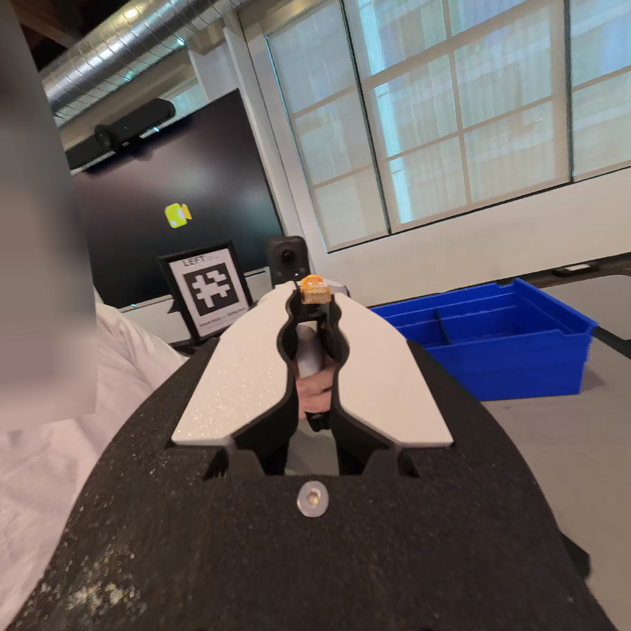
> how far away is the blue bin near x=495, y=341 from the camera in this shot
32.6 centimetres.
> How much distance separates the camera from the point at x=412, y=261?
277.5 centimetres.
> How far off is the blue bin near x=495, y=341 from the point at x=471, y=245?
271.8 centimetres.
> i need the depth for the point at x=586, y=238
236.6 centimetres.
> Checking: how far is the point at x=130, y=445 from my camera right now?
6.0 centimetres.
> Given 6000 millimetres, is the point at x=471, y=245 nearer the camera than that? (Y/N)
Y.
